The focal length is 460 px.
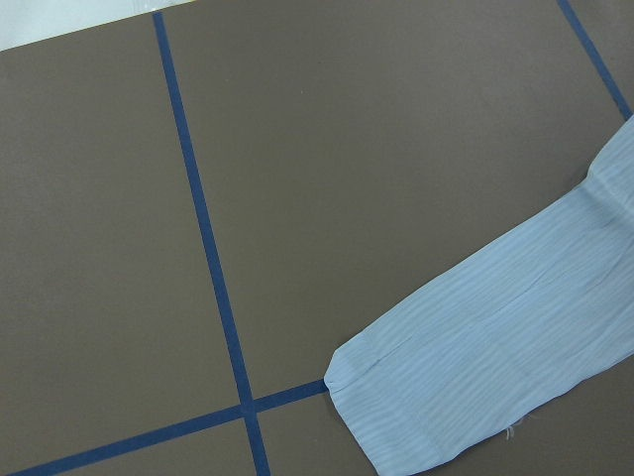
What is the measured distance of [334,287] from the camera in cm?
38.7

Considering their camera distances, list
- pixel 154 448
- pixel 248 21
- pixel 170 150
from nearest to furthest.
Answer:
pixel 154 448, pixel 170 150, pixel 248 21

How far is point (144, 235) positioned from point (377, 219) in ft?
0.674

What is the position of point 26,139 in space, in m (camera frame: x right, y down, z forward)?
(-0.276, -0.096, 0.435)

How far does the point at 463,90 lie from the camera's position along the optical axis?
1.440 ft

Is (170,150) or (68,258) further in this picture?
(170,150)

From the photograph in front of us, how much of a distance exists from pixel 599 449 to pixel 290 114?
1.235ft

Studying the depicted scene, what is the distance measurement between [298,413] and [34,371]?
0.713 ft

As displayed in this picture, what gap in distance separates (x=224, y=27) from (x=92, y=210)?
0.224 m

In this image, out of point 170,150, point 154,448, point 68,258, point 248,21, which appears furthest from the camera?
point 248,21

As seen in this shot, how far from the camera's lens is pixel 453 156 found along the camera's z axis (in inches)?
16.52

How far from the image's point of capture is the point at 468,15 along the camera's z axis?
18.28 inches

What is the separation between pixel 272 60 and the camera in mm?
454

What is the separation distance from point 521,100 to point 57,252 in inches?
17.47

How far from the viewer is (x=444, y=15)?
1.526ft

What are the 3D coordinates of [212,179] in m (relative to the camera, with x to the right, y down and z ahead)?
(-0.095, -0.055, 0.418)

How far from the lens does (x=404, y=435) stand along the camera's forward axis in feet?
1.147

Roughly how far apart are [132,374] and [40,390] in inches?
2.93

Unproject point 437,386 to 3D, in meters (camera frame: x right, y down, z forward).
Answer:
(0.094, 0.114, 0.360)

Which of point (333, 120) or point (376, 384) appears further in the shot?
point (333, 120)

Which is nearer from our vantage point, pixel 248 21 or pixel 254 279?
pixel 254 279

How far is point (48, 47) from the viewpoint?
0.466 meters

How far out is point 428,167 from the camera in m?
0.417
